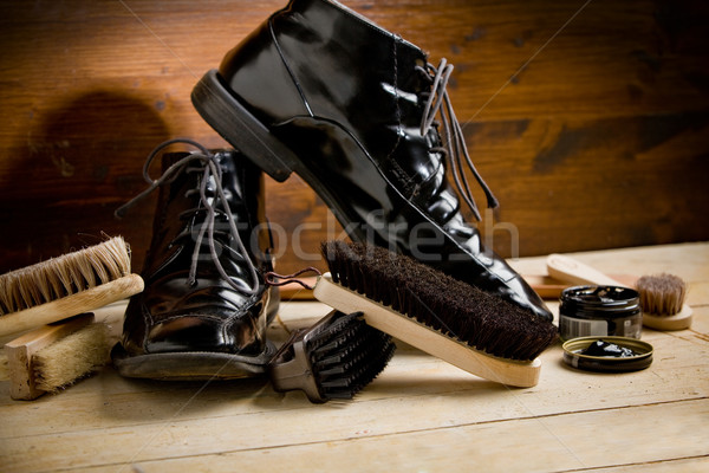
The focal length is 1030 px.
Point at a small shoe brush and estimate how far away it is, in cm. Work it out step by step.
Location: (646, 286)
Opposite edges: (547, 259), (690, 312)
Span in the image = sqrt((690 - 547)^2 + (312 - 259)^2) = 153 px
Actual span ≈ 12.8 cm
Distance = focal length * actual span / span in the image = 1030 * 12.8 / 153 = 86.2 cm
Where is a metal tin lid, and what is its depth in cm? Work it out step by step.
Location: (607, 361)
Opposite edges: (564, 354), (651, 356)
Span in the image = sqrt((651 - 564)^2 + (356 - 354)^2) = 87 px
Actual span ≈ 6.4 cm
Distance = focal length * actual span / span in the image = 1030 * 6.4 / 87 = 75.8 cm
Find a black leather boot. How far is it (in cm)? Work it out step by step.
Location: (203, 274)
Opposite edges: (187, 376), (220, 151)
Span in the image = sqrt((220 - 187)^2 + (376 - 151)^2) = 227 px
Actual span ≈ 17.2 cm
Distance = focal length * actual span / span in the image = 1030 * 17.2 / 227 = 78.0 cm
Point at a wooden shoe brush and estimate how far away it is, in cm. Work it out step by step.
Location: (435, 312)
Opposite edges: (322, 248), (539, 360)
Span in the image = sqrt((539 - 322)^2 + (360 - 248)^2) = 244 px
Actual span ≈ 17.3 cm
Distance = focal length * actual span / span in the image = 1030 * 17.3 / 244 = 73.0 cm
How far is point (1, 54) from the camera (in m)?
0.976
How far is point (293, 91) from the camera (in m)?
0.844
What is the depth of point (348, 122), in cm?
83.5
